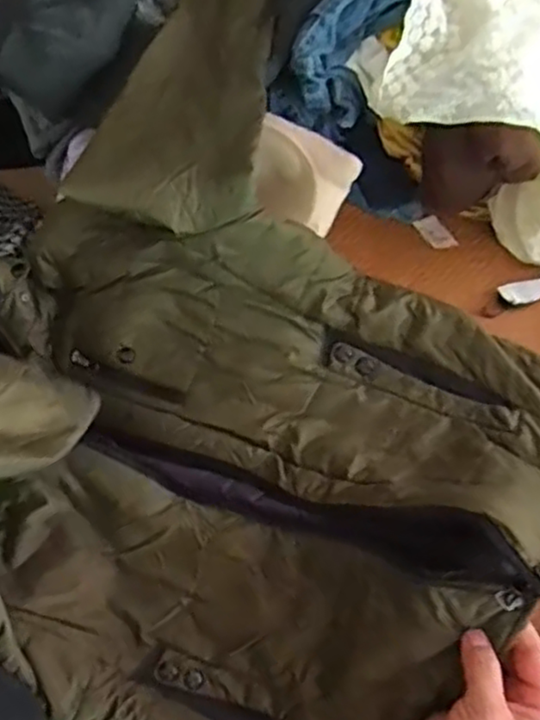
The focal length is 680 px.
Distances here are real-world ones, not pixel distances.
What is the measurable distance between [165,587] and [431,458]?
24.3 cm

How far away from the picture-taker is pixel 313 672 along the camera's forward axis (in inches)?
19.21

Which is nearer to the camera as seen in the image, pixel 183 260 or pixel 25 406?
pixel 25 406

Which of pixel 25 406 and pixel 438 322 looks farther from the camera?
pixel 438 322

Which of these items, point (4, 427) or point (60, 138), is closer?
point (4, 427)

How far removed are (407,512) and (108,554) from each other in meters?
0.25

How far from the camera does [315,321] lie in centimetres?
63.9

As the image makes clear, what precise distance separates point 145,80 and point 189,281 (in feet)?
0.74

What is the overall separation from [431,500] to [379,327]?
0.19 m

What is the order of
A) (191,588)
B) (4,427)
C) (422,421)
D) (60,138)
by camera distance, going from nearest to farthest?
(4,427) < (191,588) < (422,421) < (60,138)

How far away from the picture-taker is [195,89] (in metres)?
0.69

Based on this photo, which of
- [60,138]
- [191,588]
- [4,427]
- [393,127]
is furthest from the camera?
[60,138]

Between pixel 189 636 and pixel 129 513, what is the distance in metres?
0.11

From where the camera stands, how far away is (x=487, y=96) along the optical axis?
0.61 metres

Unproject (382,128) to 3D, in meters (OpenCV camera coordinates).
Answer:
(0.102, -0.217, 0.701)

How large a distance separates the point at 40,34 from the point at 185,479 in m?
0.47

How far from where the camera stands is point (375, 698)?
18.23 inches

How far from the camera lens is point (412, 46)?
2.152 ft

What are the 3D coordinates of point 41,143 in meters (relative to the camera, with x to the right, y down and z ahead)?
(-0.283, -0.261, 0.832)

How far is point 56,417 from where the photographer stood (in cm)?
50.0

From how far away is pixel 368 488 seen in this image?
21.62 inches

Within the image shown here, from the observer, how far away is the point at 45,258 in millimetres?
680

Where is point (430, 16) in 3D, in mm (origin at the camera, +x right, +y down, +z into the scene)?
(133, -295, 654)
